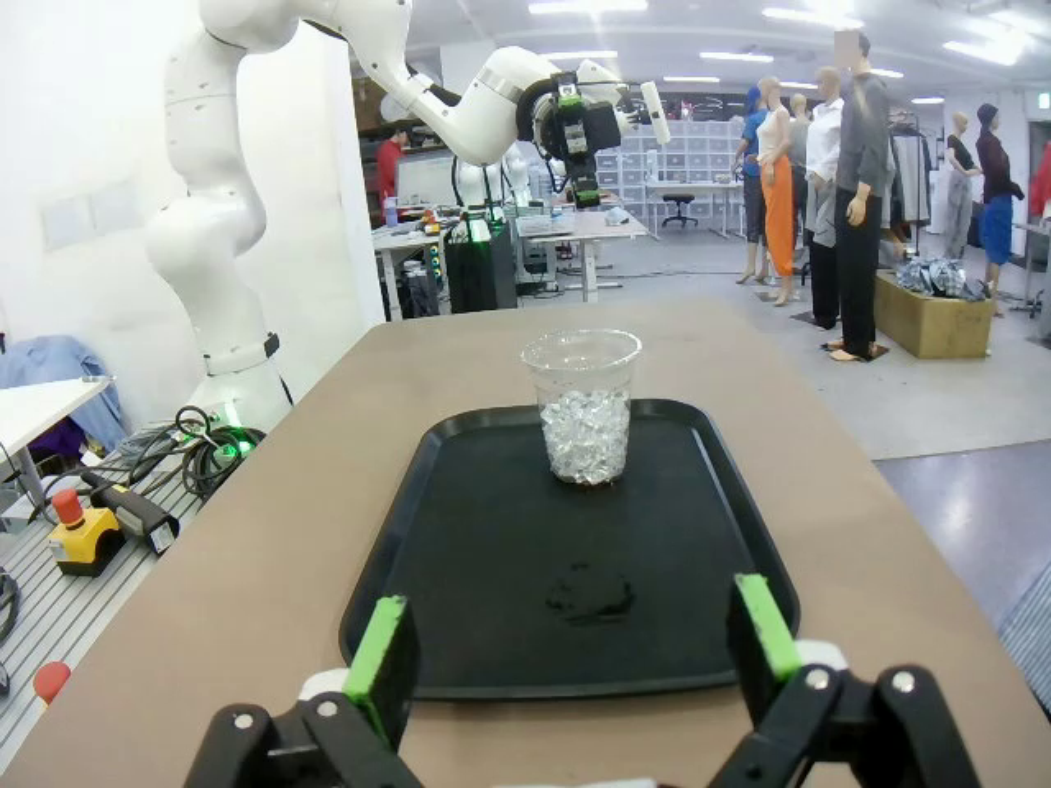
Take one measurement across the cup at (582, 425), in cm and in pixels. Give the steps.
Actual size ≈ 11.5 cm
Opposite edges: (582, 330), (582, 483)
Size in pixels = 483 − 330 = 153 px
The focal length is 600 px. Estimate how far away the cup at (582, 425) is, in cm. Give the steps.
Distance from the camera = focal length × actual size ÷ size in pixels = 600 × 11.5 ÷ 153 = 45.1 cm
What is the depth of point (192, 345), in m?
2.06
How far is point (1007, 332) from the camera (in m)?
2.95
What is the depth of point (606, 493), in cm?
43.3
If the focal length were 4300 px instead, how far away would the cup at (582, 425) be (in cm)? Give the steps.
Distance from the camera = focal length × actual size ÷ size in pixels = 4300 × 11.5 ÷ 153 = 323.2 cm
